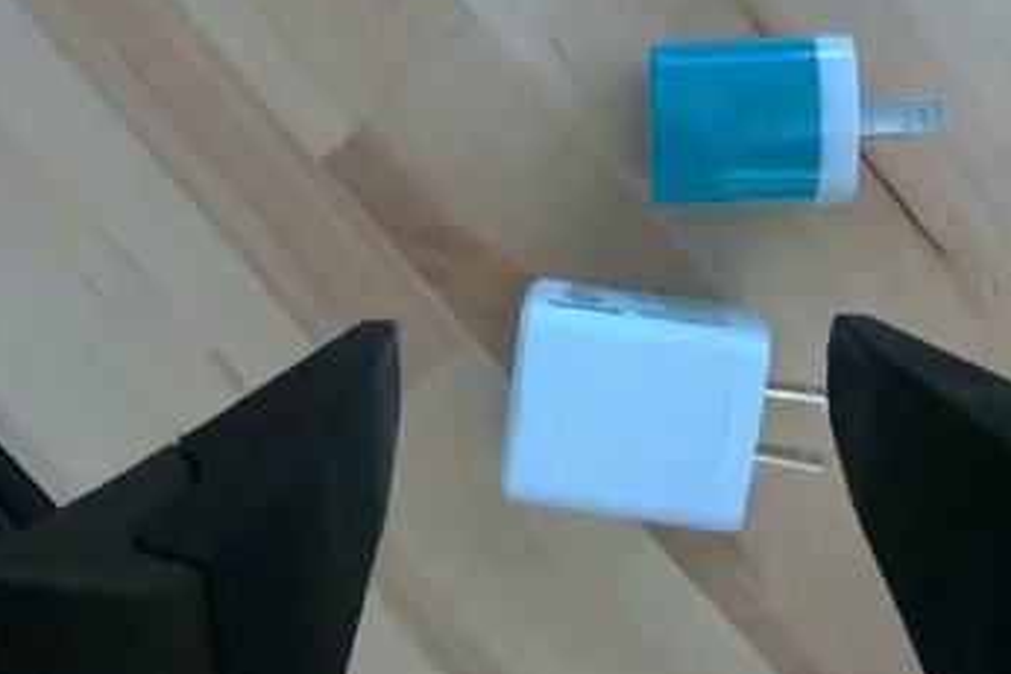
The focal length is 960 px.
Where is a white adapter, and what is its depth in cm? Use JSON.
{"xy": [643, 364], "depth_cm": 17.1}
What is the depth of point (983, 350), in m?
0.191
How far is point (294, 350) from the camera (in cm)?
20.3
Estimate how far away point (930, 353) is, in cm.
9.5
